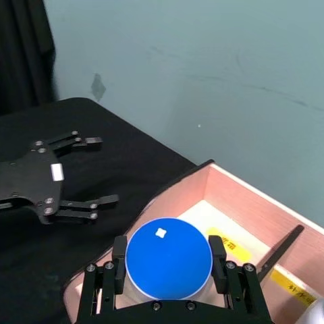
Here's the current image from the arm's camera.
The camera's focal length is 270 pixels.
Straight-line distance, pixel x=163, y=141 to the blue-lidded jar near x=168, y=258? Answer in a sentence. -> It comes to 458 mm.
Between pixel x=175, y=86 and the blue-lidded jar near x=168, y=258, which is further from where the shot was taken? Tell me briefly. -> Probably pixel x=175, y=86.
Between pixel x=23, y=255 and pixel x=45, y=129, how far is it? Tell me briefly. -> Just about 335 mm.
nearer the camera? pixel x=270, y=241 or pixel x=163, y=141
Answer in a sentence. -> Pixel x=270, y=241 is closer to the camera.
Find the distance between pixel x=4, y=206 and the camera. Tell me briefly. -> 248 mm.
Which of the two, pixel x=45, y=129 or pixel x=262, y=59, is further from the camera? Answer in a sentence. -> The farther one is pixel x=45, y=129.
